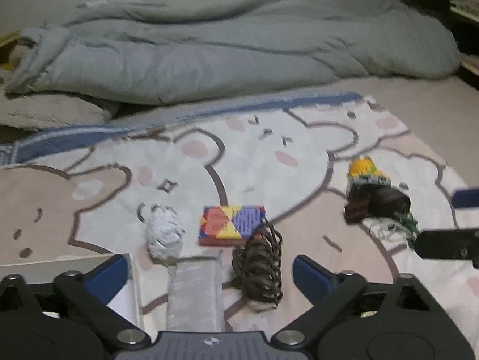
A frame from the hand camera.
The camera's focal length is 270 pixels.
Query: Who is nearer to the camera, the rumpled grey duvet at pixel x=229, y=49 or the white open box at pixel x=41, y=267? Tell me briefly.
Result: Should be the white open box.
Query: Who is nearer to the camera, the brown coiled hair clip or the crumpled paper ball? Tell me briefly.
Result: Should be the brown coiled hair clip.
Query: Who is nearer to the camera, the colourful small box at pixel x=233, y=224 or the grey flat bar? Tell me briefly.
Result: Should be the grey flat bar.
